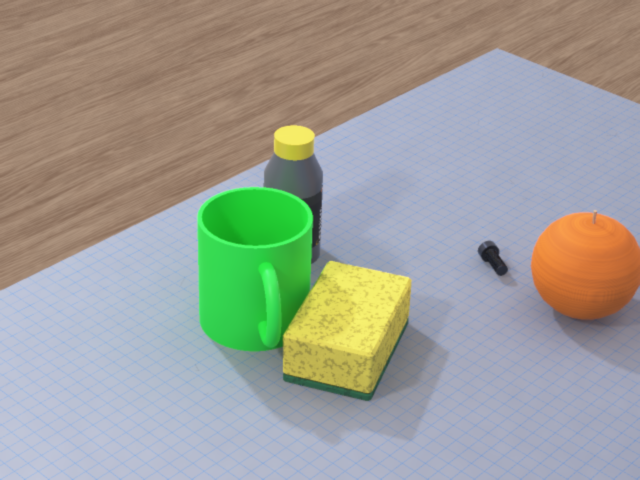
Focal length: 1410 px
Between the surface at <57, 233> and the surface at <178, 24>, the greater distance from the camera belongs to the surface at <178, 24>.
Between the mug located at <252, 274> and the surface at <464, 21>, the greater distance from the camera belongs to the surface at <464, 21>.
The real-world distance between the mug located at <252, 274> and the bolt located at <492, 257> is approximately 8.7 inches.
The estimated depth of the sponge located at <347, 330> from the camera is 37.6 inches.
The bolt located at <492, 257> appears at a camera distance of 42.9 inches.
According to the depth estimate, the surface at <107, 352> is 39.1 inches from the camera.
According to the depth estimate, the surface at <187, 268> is 42.7 inches from the camera.
